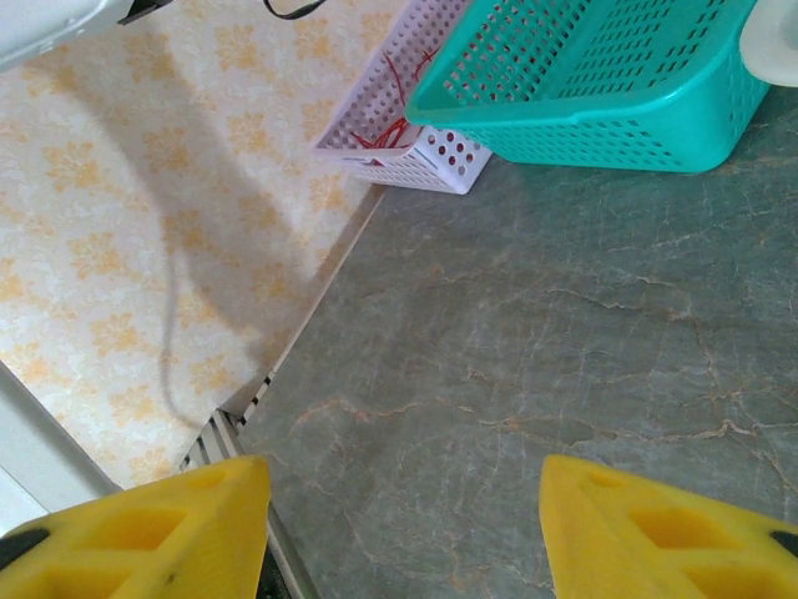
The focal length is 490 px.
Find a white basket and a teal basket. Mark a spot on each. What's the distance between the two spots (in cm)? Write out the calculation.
White basket: at (433, 159), depth ≈ 44.5 cm
Teal basket: at (614, 53), depth ≈ 42.1 cm
Difference across the image ≈ 17.9 cm
Depth difference = 44.5 - 42.1 = 2.4 cm
Straight-line distance = √(difference across the image² + depth difference²) = √(17.9² + 2.4²) = 18.1 cm
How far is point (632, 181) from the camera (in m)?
0.346
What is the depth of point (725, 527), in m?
0.065
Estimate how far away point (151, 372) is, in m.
0.599
